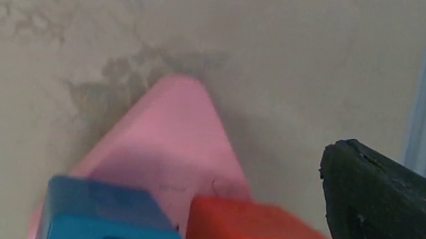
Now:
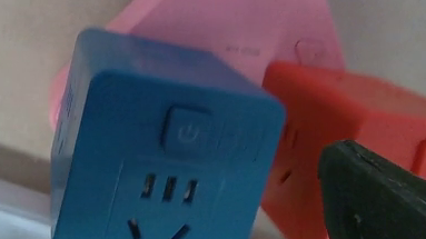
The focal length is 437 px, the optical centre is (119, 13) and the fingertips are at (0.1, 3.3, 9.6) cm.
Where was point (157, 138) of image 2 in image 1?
out of view
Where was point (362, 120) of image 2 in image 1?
out of view
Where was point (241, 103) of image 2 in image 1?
[153, 235]
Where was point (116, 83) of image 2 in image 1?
[68, 223]
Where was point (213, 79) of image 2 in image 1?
[136, 217]
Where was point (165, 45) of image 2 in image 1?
[113, 186]
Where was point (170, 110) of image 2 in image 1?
out of view
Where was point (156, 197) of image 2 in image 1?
out of view
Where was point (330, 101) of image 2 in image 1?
[222, 230]
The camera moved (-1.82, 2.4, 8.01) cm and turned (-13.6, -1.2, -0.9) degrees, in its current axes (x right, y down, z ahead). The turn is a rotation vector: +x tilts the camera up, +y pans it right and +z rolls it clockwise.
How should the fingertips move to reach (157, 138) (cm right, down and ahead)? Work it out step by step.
Same point in image 1: out of view, so can't triangulate
Depth by eye: about 12.3 cm
Right of the camera = (x - centre x) * depth / focal length = (157 - 119) * 12.3 / 437 = 1.1 cm
Down from the camera = (y - centre y) * depth / focal length = (138 - 13) * 12.3 / 437 = 3.5 cm
From the fingertips = (right, down, depth) - fingertips = (1.1, 3.5, 12.3) - (0.1, 3.3, 9.6) = (1.0, 0.2, 2.7) cm
Between the fingers? no
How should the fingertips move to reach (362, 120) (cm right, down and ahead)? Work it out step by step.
Same point in image 1: out of view, so can't triangulate
Depth by eye: about 13.1 cm
Right of the camera = (x - centre x) * depth / focal length = (362 - 119) * 13.1 / 437 = 7.3 cm
Down from the camera = (y - centre y) * depth / focal length = (120 - 13) * 13.1 / 437 = 3.2 cm
From the fingertips = (right, down, depth) - fingertips = (7.3, 3.2, 13.1) - (0.1, 3.3, 9.6) = (7.2, -0.1, 3.5) cm
Between the fingers? no
